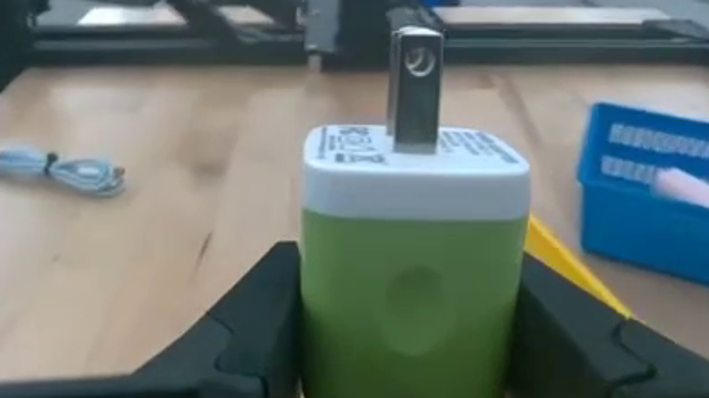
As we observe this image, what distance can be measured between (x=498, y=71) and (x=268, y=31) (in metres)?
0.240

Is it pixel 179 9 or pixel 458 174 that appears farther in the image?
pixel 179 9

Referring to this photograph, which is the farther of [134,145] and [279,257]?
[134,145]

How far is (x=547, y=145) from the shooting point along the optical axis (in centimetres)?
47.3

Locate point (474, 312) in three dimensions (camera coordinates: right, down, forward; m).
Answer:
(0.016, 0.015, 0.081)

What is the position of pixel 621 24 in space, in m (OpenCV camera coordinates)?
(0.301, -0.197, 0.656)

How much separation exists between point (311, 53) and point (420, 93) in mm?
512

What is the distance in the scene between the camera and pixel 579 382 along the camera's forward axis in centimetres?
7.0

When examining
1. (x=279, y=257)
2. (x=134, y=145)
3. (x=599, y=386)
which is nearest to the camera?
(x=599, y=386)

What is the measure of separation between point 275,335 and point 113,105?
0.506m

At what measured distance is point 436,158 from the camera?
3.23 inches

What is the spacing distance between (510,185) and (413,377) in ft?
0.098

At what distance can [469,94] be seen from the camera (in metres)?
0.546

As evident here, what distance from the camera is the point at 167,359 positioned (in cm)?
6.5

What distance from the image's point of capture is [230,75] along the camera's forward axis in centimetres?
57.9

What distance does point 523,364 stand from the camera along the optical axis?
0.275ft

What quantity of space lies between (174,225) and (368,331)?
325 mm

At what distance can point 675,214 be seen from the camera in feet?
1.058

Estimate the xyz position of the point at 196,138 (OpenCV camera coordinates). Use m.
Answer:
(-0.128, -0.049, 0.474)

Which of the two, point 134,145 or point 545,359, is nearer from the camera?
point 545,359

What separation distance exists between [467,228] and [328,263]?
19 mm

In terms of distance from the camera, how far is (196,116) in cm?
50.7

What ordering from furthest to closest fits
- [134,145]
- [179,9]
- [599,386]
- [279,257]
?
[179,9]
[134,145]
[279,257]
[599,386]
